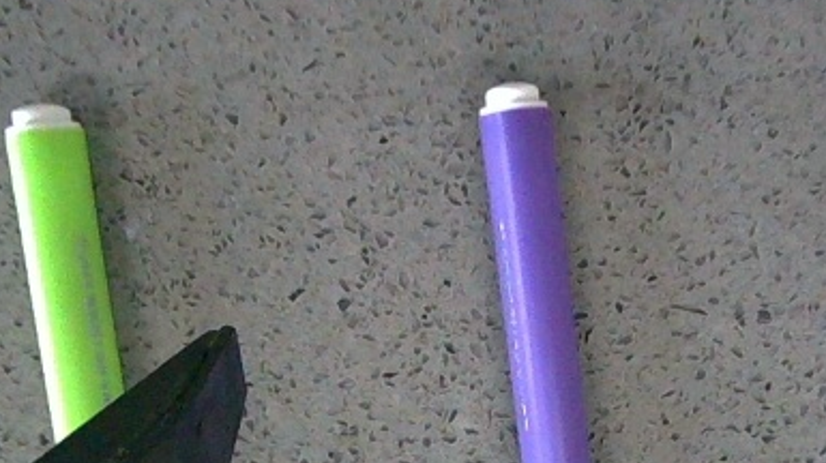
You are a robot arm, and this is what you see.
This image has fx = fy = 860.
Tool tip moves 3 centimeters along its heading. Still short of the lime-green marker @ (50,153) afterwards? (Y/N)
Y
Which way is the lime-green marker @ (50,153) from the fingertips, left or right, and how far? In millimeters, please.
left by 103 millimeters
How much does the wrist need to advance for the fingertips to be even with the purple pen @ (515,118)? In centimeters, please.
approximately 8.7 centimeters
